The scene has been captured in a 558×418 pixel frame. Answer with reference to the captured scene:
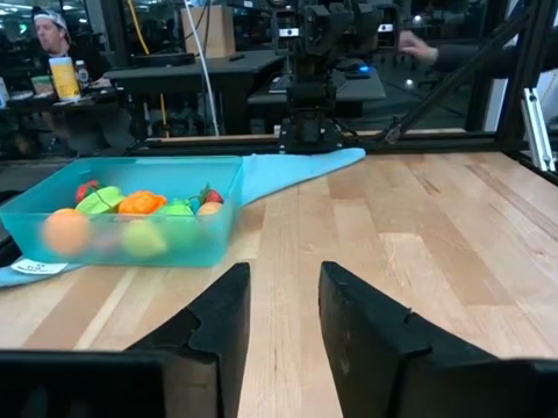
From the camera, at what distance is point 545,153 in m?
0.629

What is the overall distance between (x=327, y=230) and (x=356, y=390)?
0.392m

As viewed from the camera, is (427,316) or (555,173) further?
(555,173)

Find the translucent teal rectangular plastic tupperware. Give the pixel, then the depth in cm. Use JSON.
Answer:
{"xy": [107, 249], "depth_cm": 38.9}

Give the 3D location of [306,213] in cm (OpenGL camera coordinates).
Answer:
(3.6, -0.5, -51.1)

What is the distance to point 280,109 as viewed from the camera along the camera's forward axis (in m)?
0.986

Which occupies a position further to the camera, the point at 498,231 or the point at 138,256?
the point at 498,231

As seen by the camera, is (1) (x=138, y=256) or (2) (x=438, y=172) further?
(2) (x=438, y=172)

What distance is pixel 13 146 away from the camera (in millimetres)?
3368

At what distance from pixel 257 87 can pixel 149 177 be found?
22.95 inches

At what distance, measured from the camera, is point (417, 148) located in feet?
2.368

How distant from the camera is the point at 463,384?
46 millimetres

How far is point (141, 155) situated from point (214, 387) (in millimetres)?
748

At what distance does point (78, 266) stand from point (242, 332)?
386 mm

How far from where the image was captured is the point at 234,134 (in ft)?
3.471

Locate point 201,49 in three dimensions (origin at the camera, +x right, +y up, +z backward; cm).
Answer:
(-22.0, 45.2, -105.2)

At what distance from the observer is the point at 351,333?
7.8cm

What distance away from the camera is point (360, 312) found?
74mm
